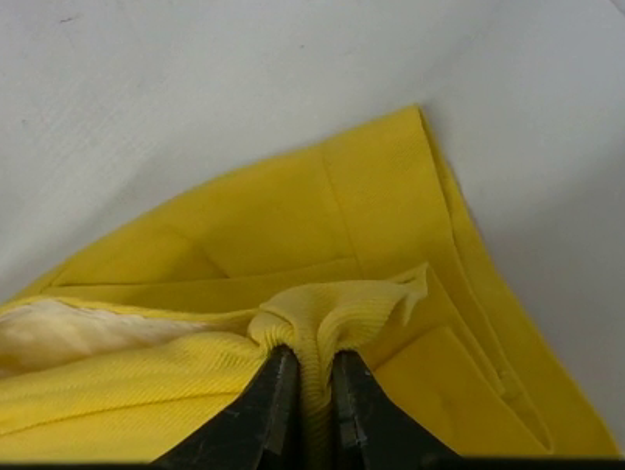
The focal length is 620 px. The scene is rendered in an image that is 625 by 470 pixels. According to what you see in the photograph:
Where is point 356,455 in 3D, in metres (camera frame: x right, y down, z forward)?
(0.006, 0.030, 0.080)

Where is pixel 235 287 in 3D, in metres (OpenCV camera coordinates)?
(-0.031, 0.021, 0.249)

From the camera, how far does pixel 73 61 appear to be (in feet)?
0.970

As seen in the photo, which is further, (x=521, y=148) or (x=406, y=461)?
(x=521, y=148)

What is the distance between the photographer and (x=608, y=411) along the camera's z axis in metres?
0.242

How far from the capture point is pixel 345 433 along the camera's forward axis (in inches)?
3.60

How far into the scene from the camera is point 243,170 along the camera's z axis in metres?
0.269

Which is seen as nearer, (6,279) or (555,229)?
(555,229)

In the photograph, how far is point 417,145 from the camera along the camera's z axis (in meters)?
0.253

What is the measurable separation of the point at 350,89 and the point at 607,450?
0.180 m

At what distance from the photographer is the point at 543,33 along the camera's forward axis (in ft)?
0.804

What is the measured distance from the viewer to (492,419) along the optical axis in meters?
0.222

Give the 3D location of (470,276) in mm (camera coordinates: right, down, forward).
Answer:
(63, 17, 244)

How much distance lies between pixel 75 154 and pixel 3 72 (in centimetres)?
5.6

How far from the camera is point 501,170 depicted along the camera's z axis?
0.250 meters

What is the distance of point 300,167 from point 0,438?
155 millimetres

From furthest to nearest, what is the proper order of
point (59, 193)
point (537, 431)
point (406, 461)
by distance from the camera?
1. point (59, 193)
2. point (537, 431)
3. point (406, 461)

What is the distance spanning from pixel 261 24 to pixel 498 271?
14.7 centimetres

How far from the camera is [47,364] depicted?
216 millimetres

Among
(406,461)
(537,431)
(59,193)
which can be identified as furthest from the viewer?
(59,193)

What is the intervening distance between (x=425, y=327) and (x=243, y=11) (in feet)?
0.517

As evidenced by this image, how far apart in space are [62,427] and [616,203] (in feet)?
0.731

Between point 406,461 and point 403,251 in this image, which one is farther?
point 403,251
